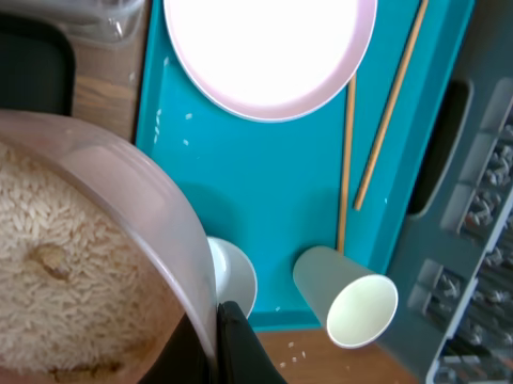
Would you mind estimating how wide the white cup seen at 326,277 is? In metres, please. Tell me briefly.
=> Around 0.067 m across.
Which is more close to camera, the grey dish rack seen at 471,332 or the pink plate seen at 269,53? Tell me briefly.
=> The pink plate is nearer.
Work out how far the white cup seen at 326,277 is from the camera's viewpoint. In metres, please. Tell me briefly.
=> Maybe 0.328 m.
